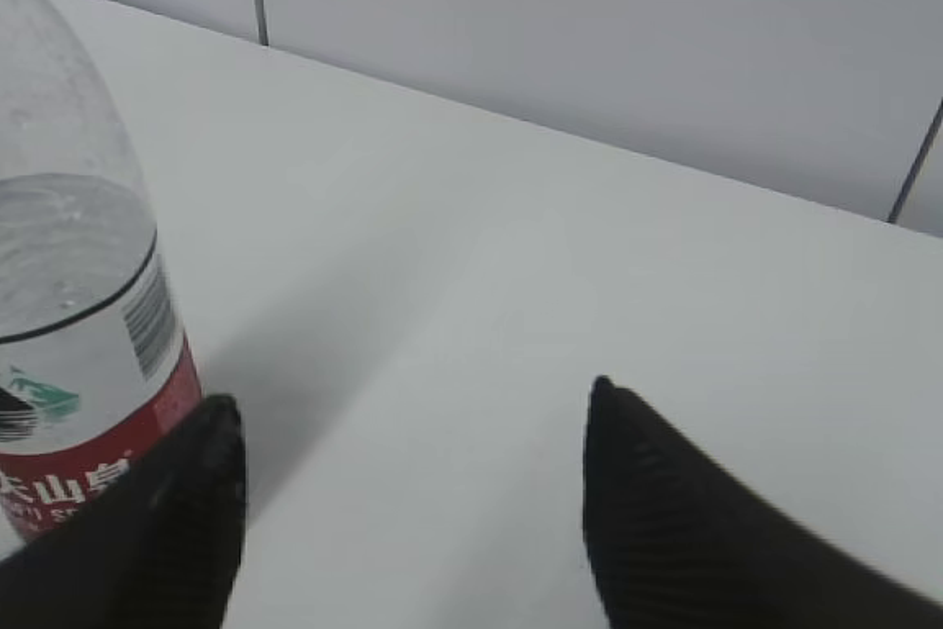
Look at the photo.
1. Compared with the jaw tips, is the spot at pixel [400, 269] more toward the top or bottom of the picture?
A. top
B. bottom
A
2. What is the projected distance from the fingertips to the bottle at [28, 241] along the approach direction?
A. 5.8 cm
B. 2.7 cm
A
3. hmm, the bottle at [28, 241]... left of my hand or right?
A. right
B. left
B
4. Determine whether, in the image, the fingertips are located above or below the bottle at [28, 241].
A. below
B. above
A
